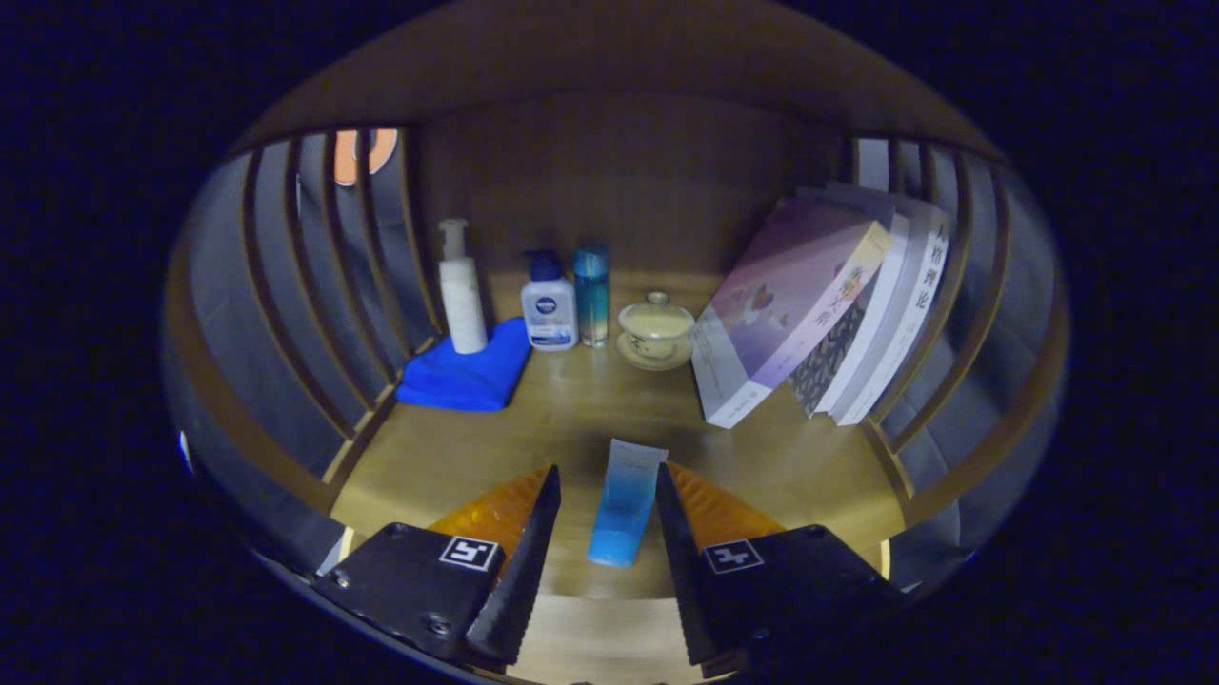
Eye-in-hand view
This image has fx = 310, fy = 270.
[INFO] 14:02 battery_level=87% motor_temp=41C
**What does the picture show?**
A gripper reaches toward a blue tube on a wooden shelf that also holds bottles, a lidded cup, a blue cloth and some books.

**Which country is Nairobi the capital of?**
Kenya

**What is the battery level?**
87%

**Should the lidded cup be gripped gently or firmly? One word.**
Gently

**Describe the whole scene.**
A wide-angle view looks into a wooden shelf with slatted sides. Bottles, a blue cloth and a lidded cup sit toward the back, with books leaning on the right. Two gripper fingers in front are on either side of a blue and white tube lying on the shelf.

